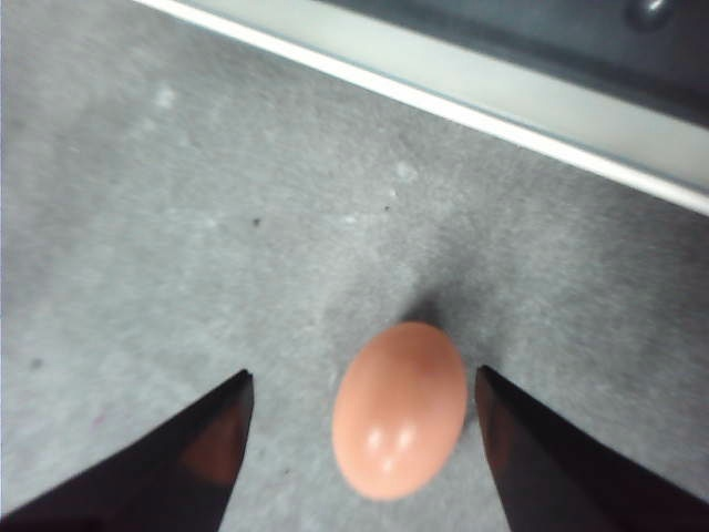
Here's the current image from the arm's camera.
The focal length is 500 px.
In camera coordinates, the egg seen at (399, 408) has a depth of 15.4 centimeters.
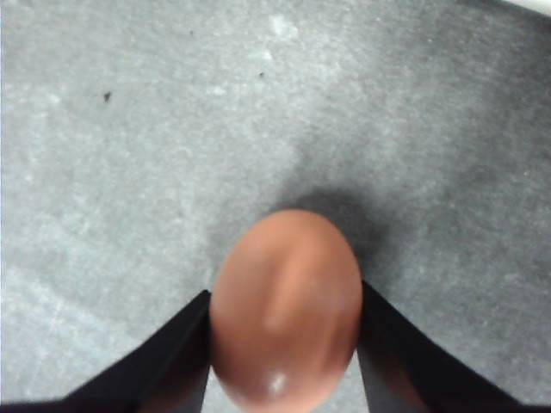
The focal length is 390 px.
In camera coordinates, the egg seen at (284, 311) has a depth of 8.8 centimeters.
